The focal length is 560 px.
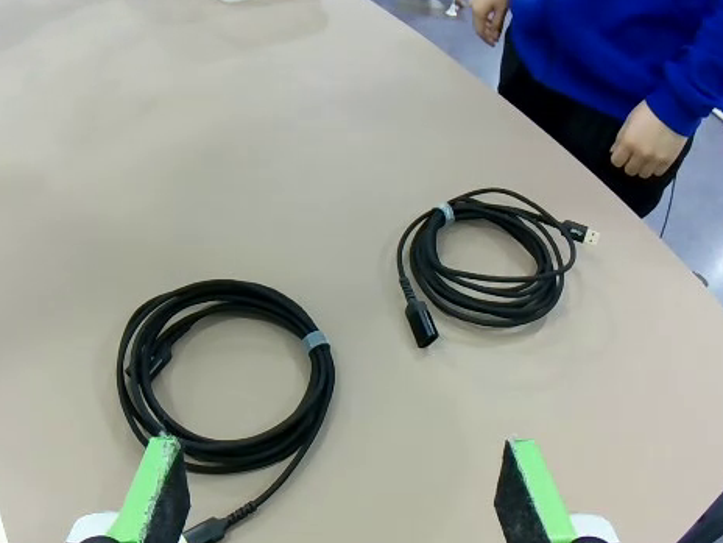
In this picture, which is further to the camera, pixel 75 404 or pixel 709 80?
pixel 709 80

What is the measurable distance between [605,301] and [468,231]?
0.132m

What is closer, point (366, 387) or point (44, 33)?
point (366, 387)

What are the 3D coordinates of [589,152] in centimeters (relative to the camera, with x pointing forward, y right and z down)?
(79.9, 34.8, -18.4)

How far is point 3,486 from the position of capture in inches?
11.37

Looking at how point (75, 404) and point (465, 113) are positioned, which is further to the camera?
point (465, 113)

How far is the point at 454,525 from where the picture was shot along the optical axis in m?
0.314

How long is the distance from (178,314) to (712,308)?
467mm

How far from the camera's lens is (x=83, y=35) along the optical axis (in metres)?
0.669

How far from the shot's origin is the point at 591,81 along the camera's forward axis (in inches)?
28.29

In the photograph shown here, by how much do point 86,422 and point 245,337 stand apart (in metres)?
0.125

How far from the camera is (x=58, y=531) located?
0.912ft

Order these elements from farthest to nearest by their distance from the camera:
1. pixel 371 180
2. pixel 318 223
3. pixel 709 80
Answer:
pixel 709 80
pixel 371 180
pixel 318 223

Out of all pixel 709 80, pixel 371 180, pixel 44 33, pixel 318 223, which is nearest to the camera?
pixel 318 223

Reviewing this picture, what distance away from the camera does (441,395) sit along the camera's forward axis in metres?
0.373

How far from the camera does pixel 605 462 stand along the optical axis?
1.149 ft

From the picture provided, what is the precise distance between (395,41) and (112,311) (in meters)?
0.510

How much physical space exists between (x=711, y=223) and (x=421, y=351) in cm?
218.6

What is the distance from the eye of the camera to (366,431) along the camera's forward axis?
1.148ft

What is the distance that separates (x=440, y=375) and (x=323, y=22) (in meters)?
0.540

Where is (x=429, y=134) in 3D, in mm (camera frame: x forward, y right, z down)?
(563, 70, -140)

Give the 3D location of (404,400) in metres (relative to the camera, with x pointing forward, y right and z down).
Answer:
(0.367, 0.029, 0.085)

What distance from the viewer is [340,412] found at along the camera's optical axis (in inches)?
14.02
